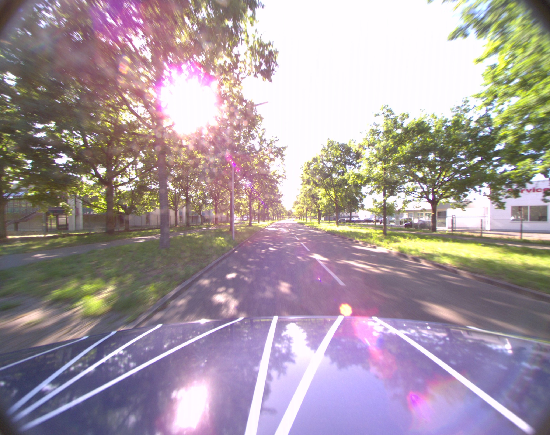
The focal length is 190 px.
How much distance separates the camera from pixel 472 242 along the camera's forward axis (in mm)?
11185

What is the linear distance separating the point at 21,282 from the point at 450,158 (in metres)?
22.5

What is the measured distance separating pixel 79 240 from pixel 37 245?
1.85m

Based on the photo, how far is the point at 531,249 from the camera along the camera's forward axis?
8720 mm

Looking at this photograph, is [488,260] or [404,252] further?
[404,252]

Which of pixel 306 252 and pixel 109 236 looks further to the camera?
pixel 109 236

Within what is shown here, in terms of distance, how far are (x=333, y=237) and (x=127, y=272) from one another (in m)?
13.3

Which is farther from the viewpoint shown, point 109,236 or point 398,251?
point 109,236

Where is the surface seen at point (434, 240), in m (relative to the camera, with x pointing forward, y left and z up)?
(11.12, -9.14, -1.21)

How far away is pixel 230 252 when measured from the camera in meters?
8.98

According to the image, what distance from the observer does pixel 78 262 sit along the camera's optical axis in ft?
21.7

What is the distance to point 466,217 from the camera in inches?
1234

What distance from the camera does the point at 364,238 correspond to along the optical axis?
13130 mm

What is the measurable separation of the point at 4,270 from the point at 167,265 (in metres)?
4.68

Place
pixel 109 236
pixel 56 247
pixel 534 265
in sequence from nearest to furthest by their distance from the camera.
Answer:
pixel 534 265, pixel 56 247, pixel 109 236

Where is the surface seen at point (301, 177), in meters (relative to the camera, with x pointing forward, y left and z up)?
(26.22, -3.42, 5.72)

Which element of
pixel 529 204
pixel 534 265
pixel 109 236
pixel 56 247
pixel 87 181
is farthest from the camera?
pixel 529 204

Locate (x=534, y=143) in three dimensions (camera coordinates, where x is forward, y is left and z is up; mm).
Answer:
(8668, -11596, 3418)

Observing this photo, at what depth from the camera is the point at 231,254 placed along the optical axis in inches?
341

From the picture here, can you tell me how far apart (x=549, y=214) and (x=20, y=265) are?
148 feet

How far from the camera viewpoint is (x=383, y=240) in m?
12.4

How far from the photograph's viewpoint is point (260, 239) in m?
15.3

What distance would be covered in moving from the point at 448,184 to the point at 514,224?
1765cm
